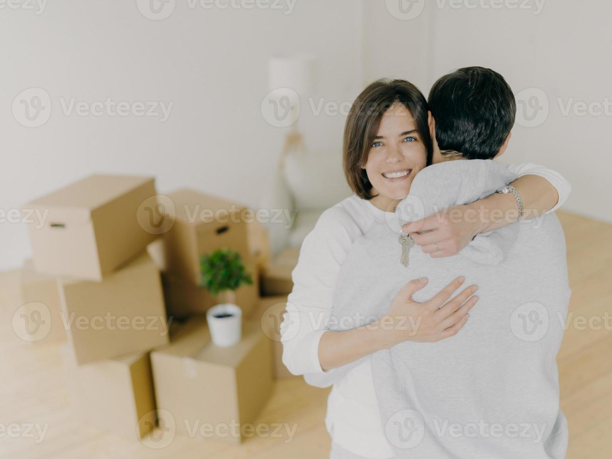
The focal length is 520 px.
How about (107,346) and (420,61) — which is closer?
(107,346)

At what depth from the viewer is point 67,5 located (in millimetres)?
3229

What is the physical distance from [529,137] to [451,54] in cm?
113

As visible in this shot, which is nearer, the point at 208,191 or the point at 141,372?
the point at 141,372

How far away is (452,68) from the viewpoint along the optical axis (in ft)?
15.8

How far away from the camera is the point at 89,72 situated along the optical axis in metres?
3.40

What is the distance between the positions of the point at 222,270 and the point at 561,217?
9.41 feet

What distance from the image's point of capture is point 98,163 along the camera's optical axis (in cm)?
358

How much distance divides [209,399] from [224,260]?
54 cm

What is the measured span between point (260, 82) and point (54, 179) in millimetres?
1663

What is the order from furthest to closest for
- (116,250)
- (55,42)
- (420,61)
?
(420,61) > (55,42) > (116,250)

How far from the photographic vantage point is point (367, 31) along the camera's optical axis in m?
4.42

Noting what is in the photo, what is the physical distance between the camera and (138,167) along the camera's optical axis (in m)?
3.77

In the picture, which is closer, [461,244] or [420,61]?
[461,244]

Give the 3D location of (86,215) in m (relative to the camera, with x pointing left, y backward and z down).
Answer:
(0.74, -1.76, -0.05)

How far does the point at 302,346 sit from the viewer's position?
101 cm

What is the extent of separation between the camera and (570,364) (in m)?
2.27

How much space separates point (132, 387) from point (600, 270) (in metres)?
2.62

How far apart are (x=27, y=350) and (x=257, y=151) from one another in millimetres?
2290

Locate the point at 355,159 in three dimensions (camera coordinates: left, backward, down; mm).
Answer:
(-104, -1092, -148)

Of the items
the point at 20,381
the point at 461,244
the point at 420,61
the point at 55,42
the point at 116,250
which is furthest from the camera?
the point at 420,61

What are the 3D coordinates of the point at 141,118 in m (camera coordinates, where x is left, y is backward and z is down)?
(1.17, -3.69, -0.79)

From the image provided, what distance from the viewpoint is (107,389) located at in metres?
2.05
